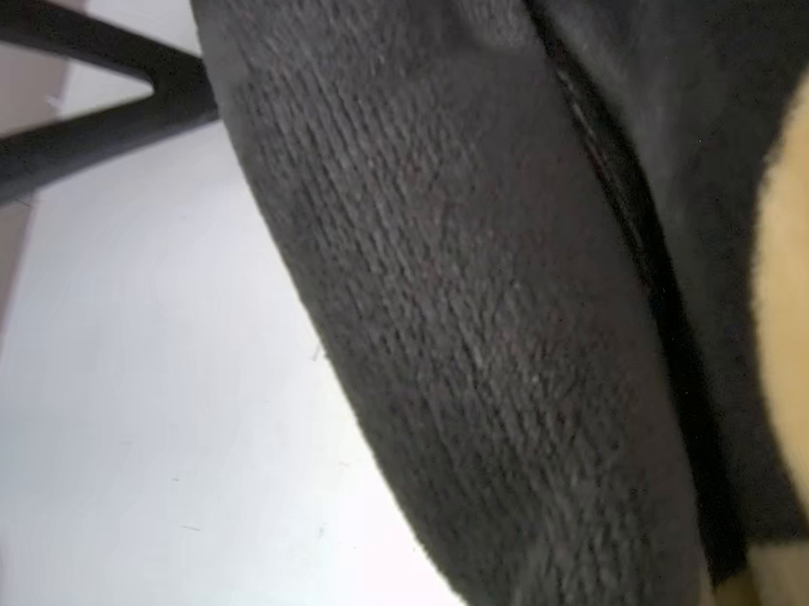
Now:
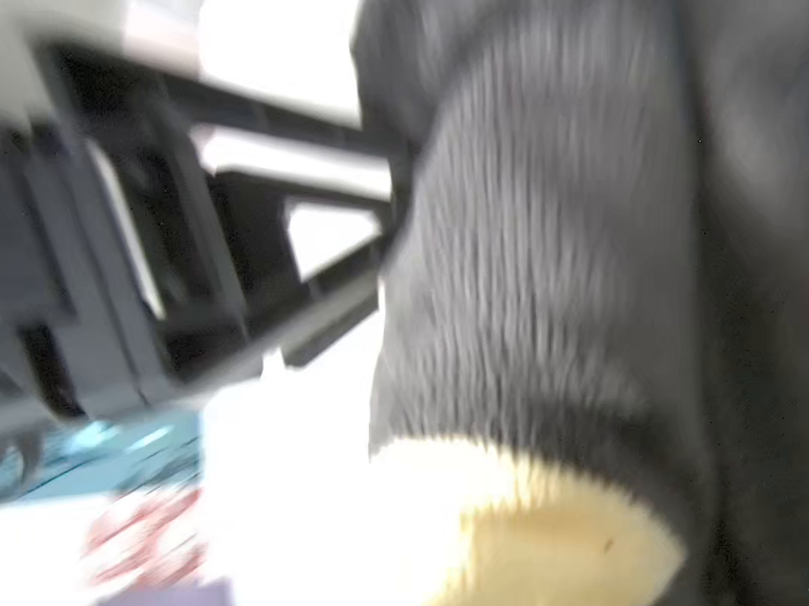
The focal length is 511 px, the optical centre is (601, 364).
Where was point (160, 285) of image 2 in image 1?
moved
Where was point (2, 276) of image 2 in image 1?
out of view
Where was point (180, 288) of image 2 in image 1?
moved
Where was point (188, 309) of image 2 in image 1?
moved
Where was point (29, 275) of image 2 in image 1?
out of view
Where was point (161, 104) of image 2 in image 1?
moved
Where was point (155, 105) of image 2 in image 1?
moved
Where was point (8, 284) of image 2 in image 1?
out of view
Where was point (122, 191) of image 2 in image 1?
out of view
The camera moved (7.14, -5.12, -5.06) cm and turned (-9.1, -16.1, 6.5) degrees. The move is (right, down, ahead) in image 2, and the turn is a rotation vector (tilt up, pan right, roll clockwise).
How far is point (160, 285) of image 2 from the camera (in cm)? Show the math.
Same point in image 1: it moved, so can't triangulate
Estimated depth ~ 9.4 cm
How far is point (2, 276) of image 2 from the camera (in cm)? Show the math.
Same point in image 1: out of view, so can't triangulate
Estimated depth ~ 8.7 cm
